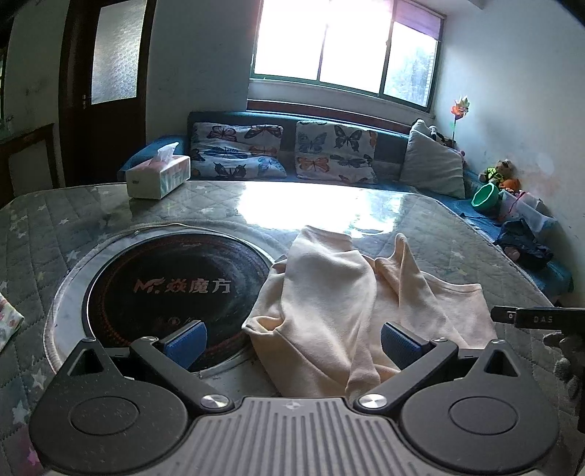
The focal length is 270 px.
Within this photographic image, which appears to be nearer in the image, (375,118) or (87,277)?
(87,277)

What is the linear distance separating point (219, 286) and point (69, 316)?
0.588 ft

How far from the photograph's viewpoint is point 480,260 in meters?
0.420

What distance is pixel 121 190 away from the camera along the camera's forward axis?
0.472 m

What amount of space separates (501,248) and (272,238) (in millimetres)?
1448

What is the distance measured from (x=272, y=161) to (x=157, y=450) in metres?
1.755

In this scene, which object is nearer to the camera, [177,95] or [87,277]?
[87,277]

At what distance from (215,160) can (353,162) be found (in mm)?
939

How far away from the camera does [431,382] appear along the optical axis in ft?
0.234

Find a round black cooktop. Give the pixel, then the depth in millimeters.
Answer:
[165, 278], 289 millimeters

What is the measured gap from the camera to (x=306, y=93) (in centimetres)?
224.2

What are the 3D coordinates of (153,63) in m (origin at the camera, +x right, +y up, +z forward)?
(-1.011, 1.390, 1.387)

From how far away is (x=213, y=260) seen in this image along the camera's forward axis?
1.086 feet

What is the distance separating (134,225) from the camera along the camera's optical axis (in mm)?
373

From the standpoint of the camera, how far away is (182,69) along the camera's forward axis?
1471 mm

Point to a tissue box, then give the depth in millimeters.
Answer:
[158,176], 424 millimeters

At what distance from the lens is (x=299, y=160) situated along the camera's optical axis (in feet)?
5.764

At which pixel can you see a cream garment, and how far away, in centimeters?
[340,293], 26.4 centimeters

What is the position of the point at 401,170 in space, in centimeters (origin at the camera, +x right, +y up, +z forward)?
(85.3, 69.5, 198.0)
